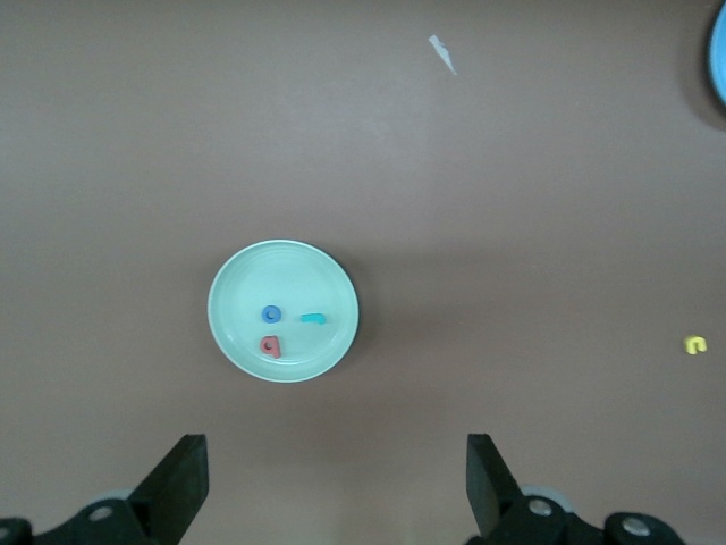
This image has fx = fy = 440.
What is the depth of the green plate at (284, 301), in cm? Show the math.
Physical size: about 19.9 cm
Edge pixels: (208, 311), (357, 311)
Apparent size = 357 - 208 = 149 px
Depth = focal length * physical size / apparent size = 440 * 19.9 / 149 = 58.8 cm
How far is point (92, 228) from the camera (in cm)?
58.1
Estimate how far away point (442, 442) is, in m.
0.658
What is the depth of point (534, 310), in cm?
61.5
